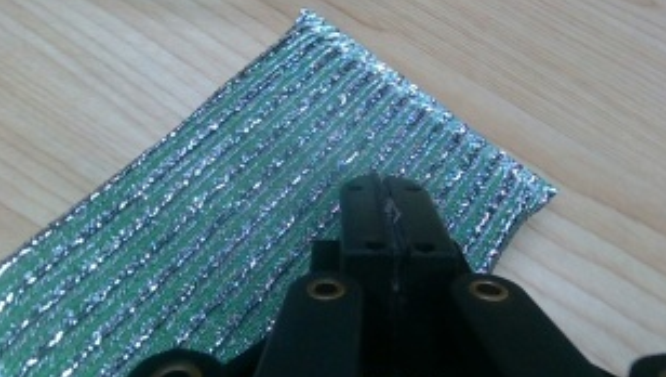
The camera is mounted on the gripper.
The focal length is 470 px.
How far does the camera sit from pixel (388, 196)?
3.9 inches

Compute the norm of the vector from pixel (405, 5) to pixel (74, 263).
5.5 inches

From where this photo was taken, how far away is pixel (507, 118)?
6.3 inches

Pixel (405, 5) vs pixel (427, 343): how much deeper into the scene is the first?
3.8 inches

